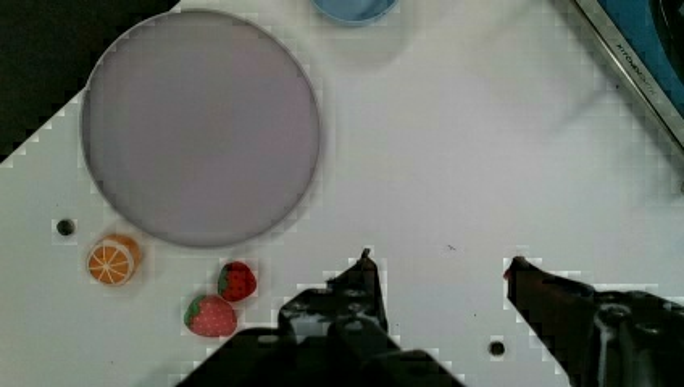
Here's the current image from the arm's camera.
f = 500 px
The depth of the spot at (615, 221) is 531 millimetres.
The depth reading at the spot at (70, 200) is 551 millimetres.
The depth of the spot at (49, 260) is 551 millimetres.
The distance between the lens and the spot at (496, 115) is 540 millimetres.
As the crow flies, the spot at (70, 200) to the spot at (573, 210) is 547 millimetres.
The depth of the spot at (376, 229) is 538 millimetres.
